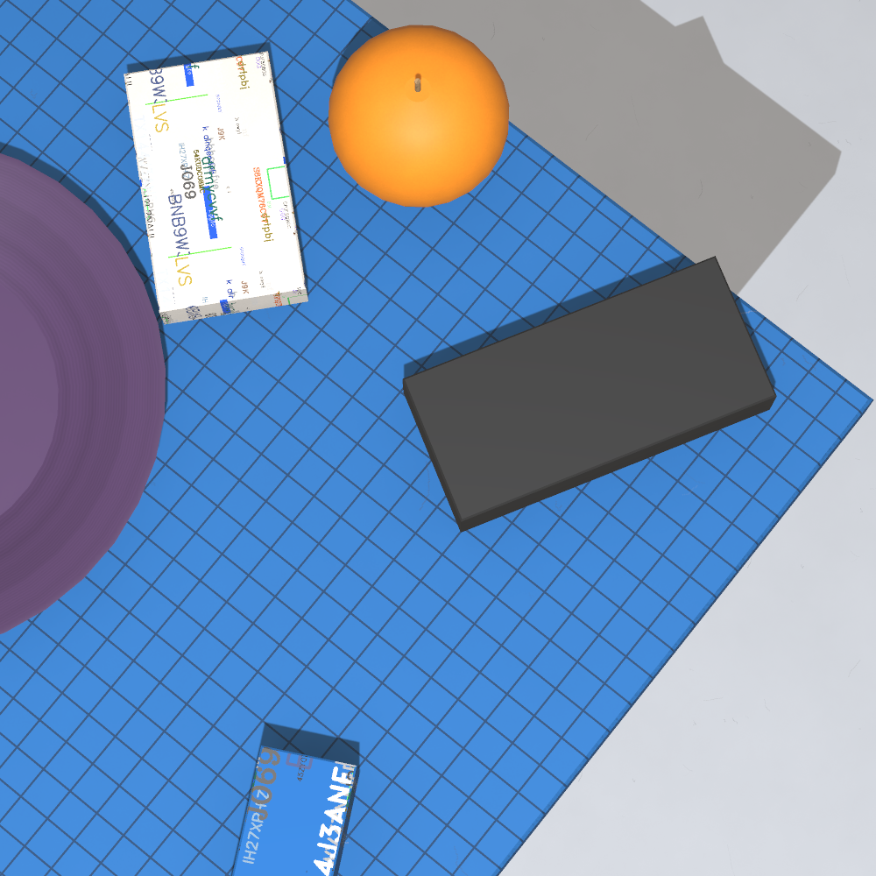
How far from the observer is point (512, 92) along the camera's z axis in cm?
209.4

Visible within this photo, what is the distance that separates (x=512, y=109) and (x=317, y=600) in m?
0.988

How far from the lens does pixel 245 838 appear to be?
3.626 feet

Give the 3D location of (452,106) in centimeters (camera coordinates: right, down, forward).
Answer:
(0.6, -13.7, 113.4)

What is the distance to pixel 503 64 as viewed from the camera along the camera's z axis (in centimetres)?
209.8

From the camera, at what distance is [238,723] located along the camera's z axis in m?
1.152

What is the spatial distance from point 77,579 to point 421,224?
8.48 inches

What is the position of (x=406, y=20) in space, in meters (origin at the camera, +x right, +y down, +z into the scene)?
(-0.024, -0.320, 2.106)

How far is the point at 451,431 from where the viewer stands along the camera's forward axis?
1148mm

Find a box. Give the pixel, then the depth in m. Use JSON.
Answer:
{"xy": [215, 187], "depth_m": 1.175}

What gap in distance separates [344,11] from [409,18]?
90.1 cm

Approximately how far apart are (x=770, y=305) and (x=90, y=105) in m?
0.943

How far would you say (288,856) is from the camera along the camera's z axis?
3.621 ft

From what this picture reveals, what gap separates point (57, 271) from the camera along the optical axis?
118.0 centimetres

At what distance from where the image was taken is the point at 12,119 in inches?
47.47
